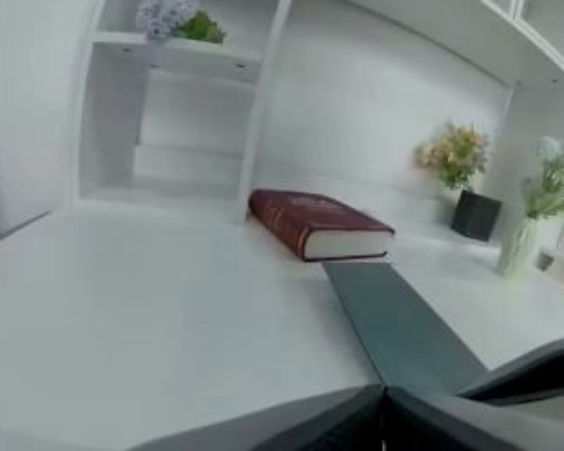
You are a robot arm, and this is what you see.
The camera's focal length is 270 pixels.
The red book near column 320, row 225 or point column 535, row 355: which one is nearer the camera? Point column 535, row 355
Let me know the depth of point column 443, row 169. [centimeters] About 64.6 centimeters
Looking at this photo, what's the depth of point column 205, row 403? [centimeters] About 15.6 centimeters
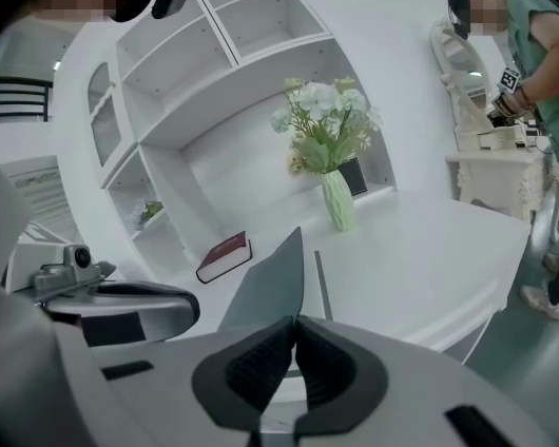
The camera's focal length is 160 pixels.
Point column 436, row 162 or point column 228, row 290: which one is nearer the camera? Point column 228, row 290
Let me know the depth of point column 226, row 102. [centimeters] About 50.4 centimeters
Looking at this photo, what's the depth of point column 327, row 299? [centimeters] About 17.8 centimeters
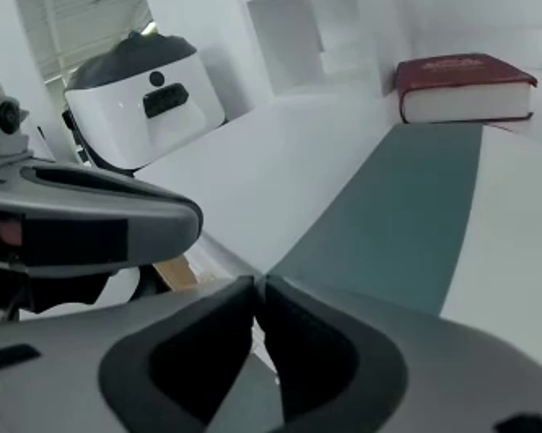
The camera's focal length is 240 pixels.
Point column 327, row 184 or point column 78, row 121: which one is nearer the camera? Point column 327, row 184
Let me know the depth of point column 474, row 69. [centimeters] About 23.4 centimeters
Looking at this photo, what's the depth of point column 93, row 52? [centimeters] About 342.0 centimeters
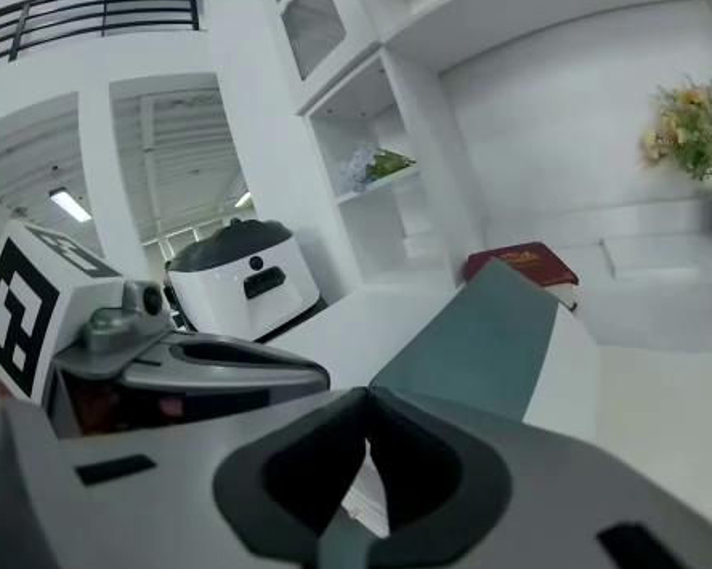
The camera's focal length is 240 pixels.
Point column 403, row 306 or point column 161, row 186: which one is nearer the camera? Point column 403, row 306
Let me know the depth of point column 262, row 289. [centimeters] About 87.9 centimeters
Looking at this photo, what's the depth of point column 284, row 436? [centimeters] About 6.8 centimeters
